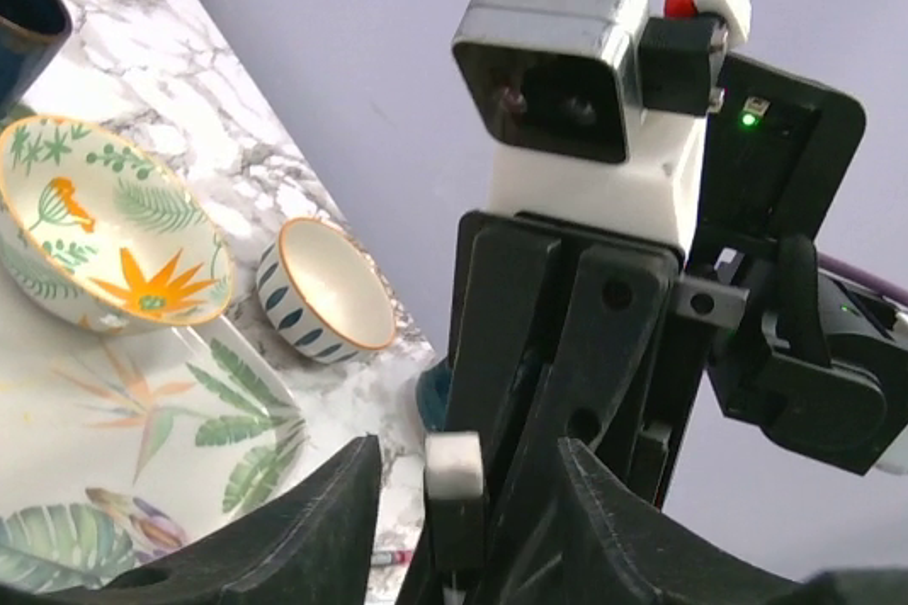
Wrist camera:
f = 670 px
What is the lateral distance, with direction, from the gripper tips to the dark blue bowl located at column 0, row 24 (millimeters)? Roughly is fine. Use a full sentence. Lining my fingers up with the dark blue bowl located at column 0, row 24 takes a sideways move of 209 millimetres left.
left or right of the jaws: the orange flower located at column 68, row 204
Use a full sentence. With the gripper as reference, the orange flower located at column 68, row 204 sits to the left.
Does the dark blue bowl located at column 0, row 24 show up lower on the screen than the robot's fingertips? No.
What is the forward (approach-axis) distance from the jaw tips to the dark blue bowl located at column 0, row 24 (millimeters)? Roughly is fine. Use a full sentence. Along the gripper's pointing direction, the dark blue bowl located at column 0, row 24 lies ahead of the fingertips by 218 millimetres.
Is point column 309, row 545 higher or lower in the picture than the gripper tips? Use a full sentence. In the picture, point column 309, row 545 appears lower than the gripper tips.
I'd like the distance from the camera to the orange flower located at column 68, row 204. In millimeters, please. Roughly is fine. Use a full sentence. The z-distance from the camera to the orange flower located at column 68, row 204 is 348 millimetres.
